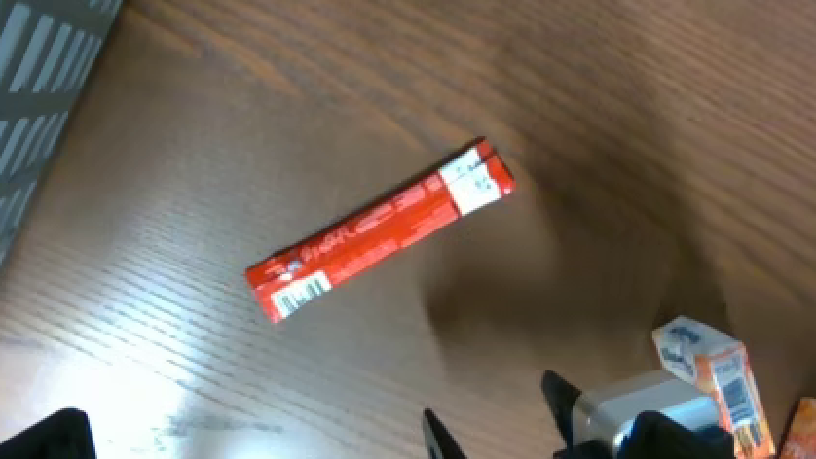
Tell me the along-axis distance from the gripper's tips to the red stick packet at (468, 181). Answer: 26 centimetres
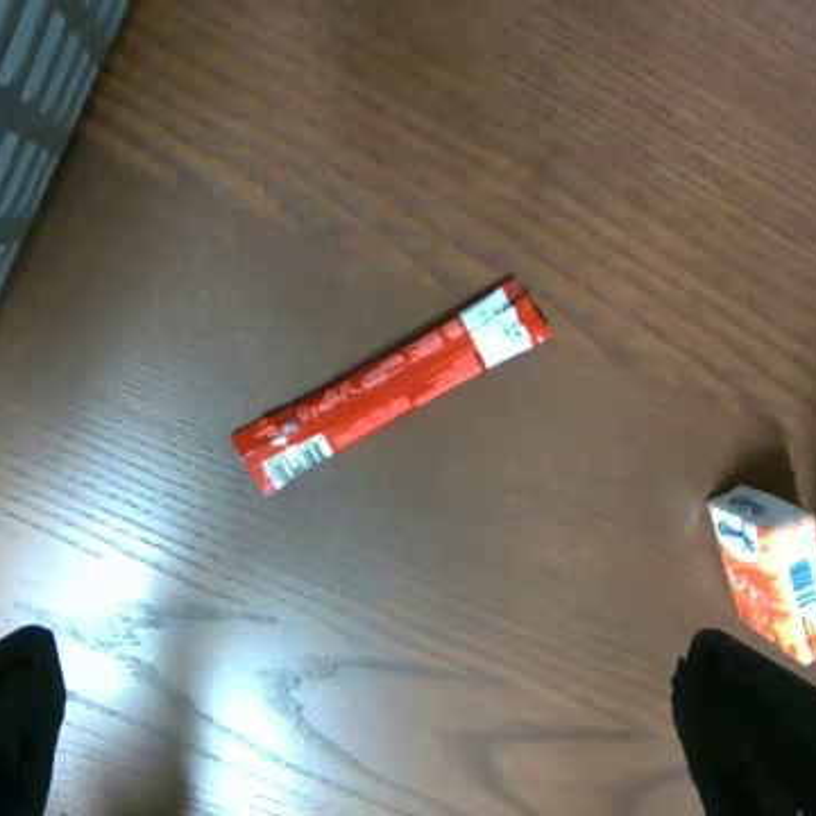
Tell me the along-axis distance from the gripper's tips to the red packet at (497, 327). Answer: 26 centimetres
